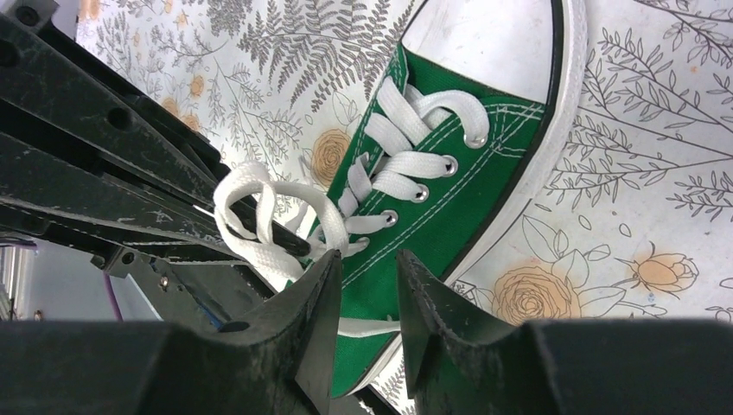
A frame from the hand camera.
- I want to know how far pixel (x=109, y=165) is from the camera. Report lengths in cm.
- Somewhere near 13.1 centimetres.
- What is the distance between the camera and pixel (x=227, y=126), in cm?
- It's 31.2 centimetres away.
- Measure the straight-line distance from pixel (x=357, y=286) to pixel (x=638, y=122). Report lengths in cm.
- About 14.4 centimetres.
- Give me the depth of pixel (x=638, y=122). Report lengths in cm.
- I'd say 15.5 centimetres.
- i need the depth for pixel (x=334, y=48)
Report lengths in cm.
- Approximately 24.3 centimetres.
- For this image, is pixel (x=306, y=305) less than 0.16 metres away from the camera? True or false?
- true
